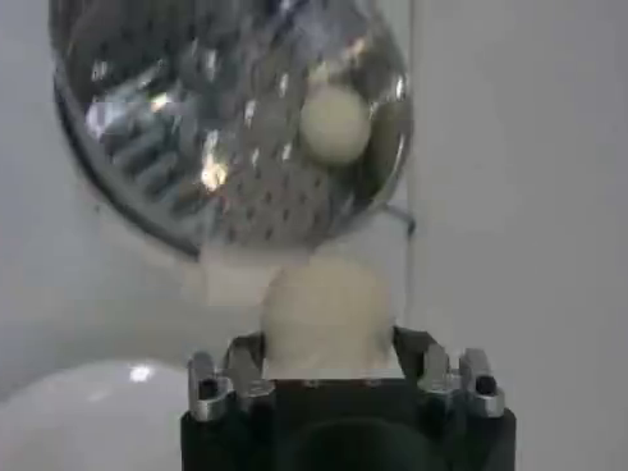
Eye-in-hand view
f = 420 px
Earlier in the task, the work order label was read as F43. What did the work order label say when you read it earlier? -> F43
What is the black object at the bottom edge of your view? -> It is your gripper.
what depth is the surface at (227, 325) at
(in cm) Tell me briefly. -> Around 48.6 cm.
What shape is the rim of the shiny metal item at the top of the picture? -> Round
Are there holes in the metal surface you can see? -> Yes, the metal surface has many small holes in it.
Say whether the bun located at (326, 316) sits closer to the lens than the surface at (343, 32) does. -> Yes.
